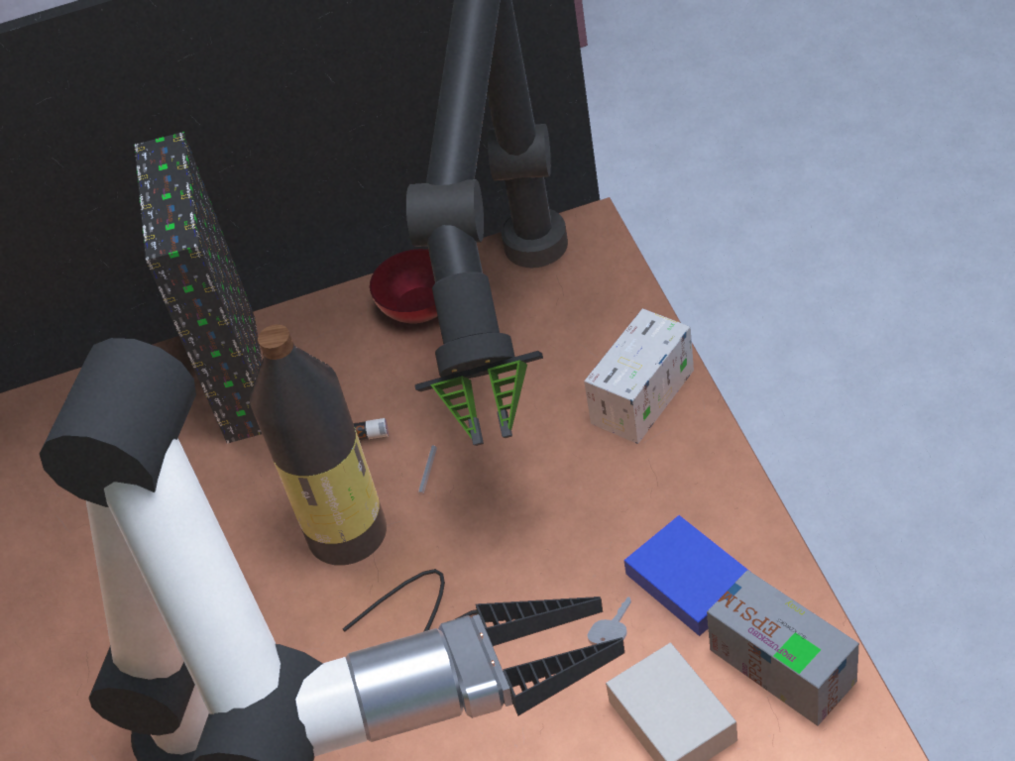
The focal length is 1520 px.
[request] In terms of distance from the camera, does the point at <836, 147> exceed the box at <671, 708>?
[reply] Yep
[request] Would you say the point at <358, 81> is behind the bottle at <316, 451>, depth-wise, from the camera's view?
[reply] Yep
[request] what depth is the point at <660, 738> at
[reply] About 1.39 metres.
[request] Compute the depth of the point at <951, 417> in camera coordinates.
[reply] Close to 2.45 metres.
[request] Which is further into the scene, the point at <975, 340> or the point at <84, 523>?
[reply] It's the point at <975, 340>.
[request] Distance of the point at <367, 540> from the lens?
[reply] About 1.61 metres.
